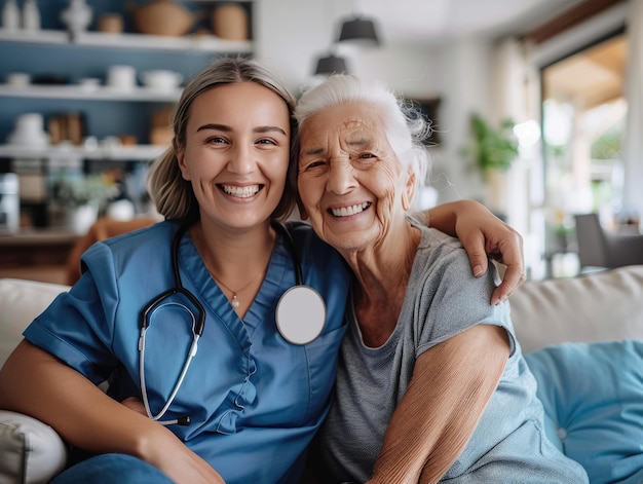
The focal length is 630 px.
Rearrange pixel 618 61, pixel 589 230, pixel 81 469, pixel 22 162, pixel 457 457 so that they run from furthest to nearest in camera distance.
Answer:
pixel 618 61 → pixel 22 162 → pixel 589 230 → pixel 457 457 → pixel 81 469

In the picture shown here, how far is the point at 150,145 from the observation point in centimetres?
519

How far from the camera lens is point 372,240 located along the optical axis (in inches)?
48.5

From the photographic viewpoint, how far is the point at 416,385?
1.13 meters

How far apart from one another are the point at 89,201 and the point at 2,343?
3.19 m

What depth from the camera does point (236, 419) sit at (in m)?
1.23

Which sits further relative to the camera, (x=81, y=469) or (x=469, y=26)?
(x=469, y=26)

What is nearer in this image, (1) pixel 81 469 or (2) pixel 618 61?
(1) pixel 81 469

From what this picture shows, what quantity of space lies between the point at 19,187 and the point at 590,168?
20.7 ft

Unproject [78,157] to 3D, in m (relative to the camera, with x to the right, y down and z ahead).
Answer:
(-1.91, -0.66, 4.96)

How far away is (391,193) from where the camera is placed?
1.25m

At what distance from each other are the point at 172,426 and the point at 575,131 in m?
7.69

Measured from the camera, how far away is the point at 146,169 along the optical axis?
5098 mm

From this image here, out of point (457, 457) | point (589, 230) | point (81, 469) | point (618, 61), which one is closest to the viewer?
point (81, 469)

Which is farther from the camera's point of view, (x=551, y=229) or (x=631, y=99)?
(x=551, y=229)

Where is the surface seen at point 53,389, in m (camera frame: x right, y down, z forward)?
(-0.47, 0.26, 1.11)

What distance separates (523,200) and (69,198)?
5662mm

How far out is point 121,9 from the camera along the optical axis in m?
5.19

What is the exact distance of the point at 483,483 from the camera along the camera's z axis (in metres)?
1.16

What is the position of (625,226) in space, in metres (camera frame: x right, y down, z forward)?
(2.43, -0.12, 5.04)

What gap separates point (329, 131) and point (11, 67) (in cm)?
463

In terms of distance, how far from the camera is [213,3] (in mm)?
5305

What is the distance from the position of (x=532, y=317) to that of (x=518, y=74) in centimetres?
690
